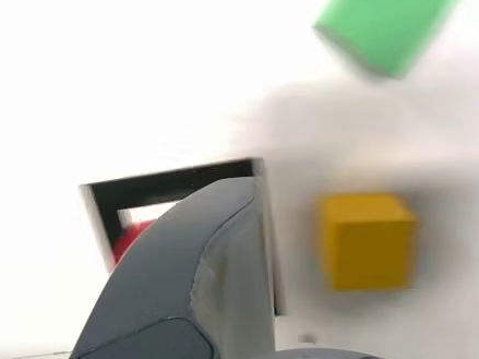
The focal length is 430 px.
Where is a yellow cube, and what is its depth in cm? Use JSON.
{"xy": [368, 228], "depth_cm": 20.8}
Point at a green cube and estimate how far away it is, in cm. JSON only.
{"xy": [390, 4], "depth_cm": 16.7}
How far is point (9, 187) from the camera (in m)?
0.233
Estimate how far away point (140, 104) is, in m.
0.218
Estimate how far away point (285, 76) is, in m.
0.215
